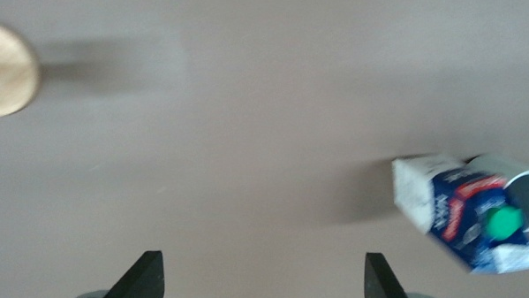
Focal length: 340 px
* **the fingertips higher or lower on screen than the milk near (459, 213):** lower
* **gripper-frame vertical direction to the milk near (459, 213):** down
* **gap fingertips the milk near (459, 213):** 28.3 centimetres
